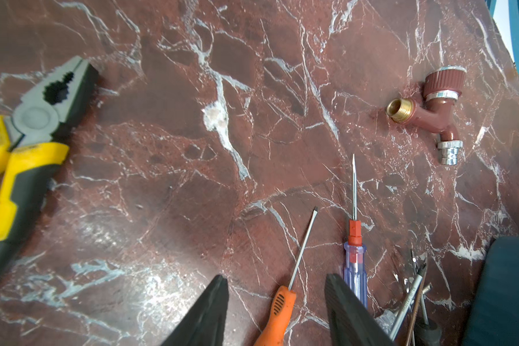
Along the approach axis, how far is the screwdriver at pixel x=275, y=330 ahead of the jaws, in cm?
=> 2.4
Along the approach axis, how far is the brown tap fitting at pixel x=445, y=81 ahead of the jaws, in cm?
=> 18.2
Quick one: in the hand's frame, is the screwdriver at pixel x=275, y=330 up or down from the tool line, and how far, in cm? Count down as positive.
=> 9.1
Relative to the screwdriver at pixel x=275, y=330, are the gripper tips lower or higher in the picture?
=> higher
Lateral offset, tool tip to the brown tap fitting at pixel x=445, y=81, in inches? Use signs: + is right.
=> 7.7
